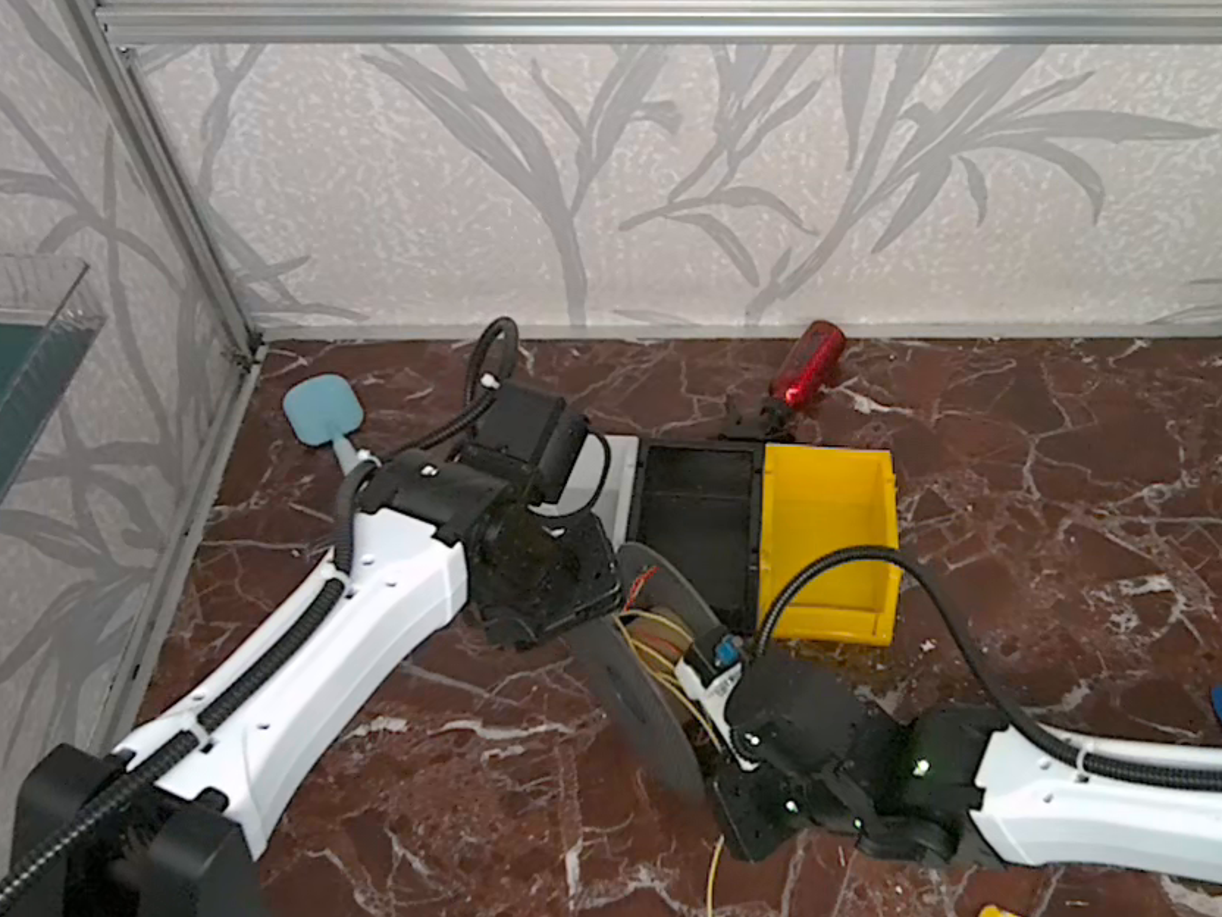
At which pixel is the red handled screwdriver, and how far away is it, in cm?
(817, 356), 118.3 cm
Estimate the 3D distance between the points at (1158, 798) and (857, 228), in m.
0.775
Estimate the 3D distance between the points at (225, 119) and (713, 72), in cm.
47.9
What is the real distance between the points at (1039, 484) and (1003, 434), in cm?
7.1
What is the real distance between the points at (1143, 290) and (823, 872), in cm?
76.5
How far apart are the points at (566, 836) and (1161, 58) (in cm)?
88.8
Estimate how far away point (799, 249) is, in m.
1.196
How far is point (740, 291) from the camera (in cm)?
123.9
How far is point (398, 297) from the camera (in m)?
1.245
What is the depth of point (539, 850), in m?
0.870
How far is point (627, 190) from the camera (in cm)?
113.7
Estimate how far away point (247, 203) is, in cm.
113.8
